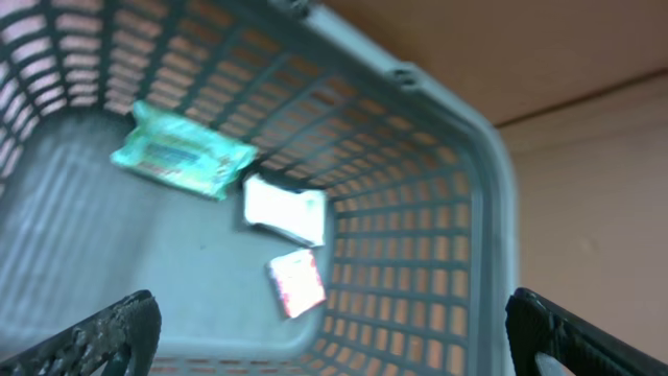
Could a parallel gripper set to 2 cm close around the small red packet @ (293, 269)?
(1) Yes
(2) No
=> 2
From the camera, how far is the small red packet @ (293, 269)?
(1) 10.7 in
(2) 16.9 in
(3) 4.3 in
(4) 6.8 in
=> 2
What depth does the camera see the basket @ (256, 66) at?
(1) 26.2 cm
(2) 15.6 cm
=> 1
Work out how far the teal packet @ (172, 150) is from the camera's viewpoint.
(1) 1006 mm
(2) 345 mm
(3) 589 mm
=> 2
